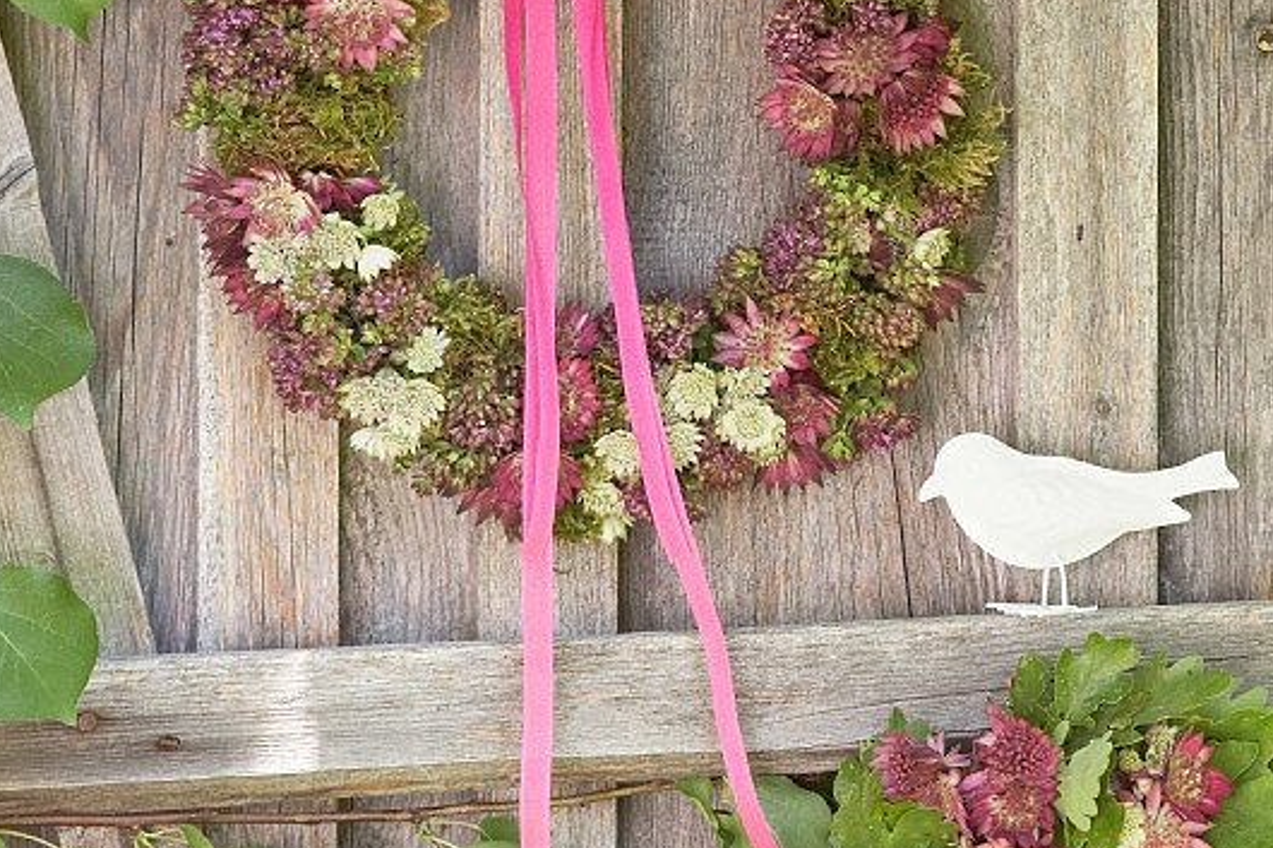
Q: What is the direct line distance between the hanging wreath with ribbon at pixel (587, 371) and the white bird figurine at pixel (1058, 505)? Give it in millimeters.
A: 153 millimetres
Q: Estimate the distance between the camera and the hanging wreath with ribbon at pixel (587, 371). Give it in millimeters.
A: Maybe 966 millimetres.
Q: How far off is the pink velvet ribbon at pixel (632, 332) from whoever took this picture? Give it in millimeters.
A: The pink velvet ribbon at pixel (632, 332) sits about 960 millimetres away.
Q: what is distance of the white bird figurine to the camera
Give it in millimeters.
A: 982 millimetres, roughly.
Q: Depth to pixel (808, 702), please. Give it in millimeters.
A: Somewhere near 985 millimetres.
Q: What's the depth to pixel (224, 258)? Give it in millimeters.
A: Maybe 954 millimetres.
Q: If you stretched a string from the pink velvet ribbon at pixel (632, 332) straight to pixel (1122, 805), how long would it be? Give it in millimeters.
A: It comes to 209 millimetres.
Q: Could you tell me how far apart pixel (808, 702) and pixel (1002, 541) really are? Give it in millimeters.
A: It's about 80 millimetres.
